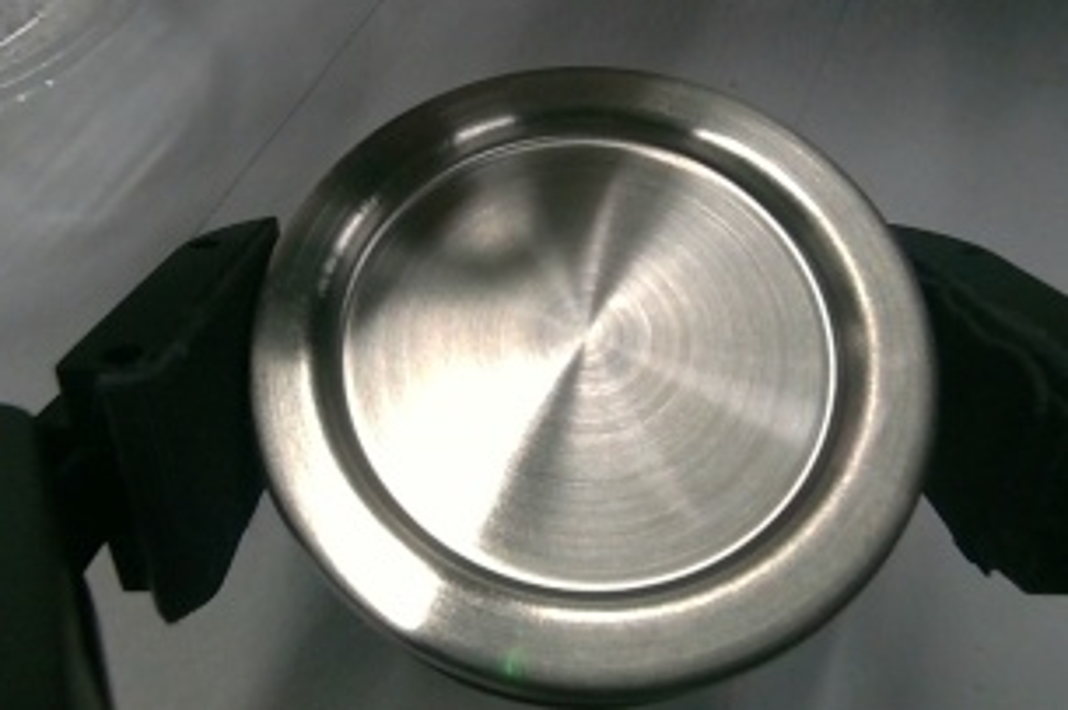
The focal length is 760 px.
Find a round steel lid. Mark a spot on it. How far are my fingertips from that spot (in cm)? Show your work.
Where the fingertips would meet: at (562, 306), depth ≈ 10.8 cm
Round steel lid: at (593, 348), depth ≈ 7.8 cm
Forward = object depth − fingertip depth = 7.8 − 10.8 = -3.0 cm
Right of the fingertips ≈ 0.2 cm
Down from the fingertips ≈ 0.5 cm
Distance = √(forward² + right² + down²) = √((-3.0)² + 0.2² + 0.5²) = 3.0 cm
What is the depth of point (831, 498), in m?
0.072
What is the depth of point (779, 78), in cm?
16.1
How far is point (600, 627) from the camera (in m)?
0.066
